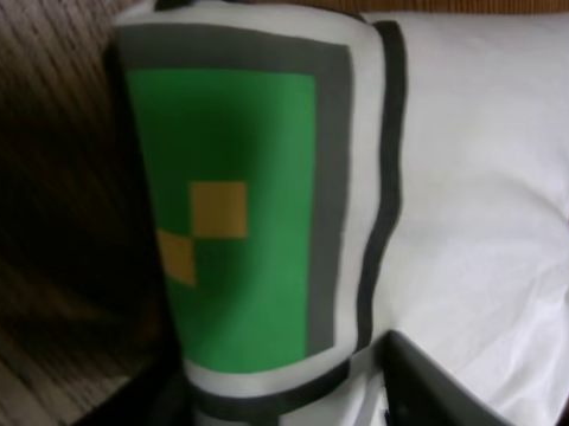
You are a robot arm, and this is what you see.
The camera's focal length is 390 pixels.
| the spot at (94,92) depth estimate (millimeters) | 72 |
| the spot at (94,331) to the spot at (200,172) straight line (millimeters) | 49 |
| dist the spot at (5,226) to the spot at (554,68) (millimeters) | 165 |
| closer to viewer the spot at (94,331) vs the spot at (200,172) | spot at (200,172) |
| the spot at (253,169) depth from viewpoint (millimeters) | 63 |
| real distance the spot at (94,92) to the spot at (10,339) (millimeters) | 51 |
| the spot at (10,339) vs the spot at (554,68) closest | spot at (10,339) |
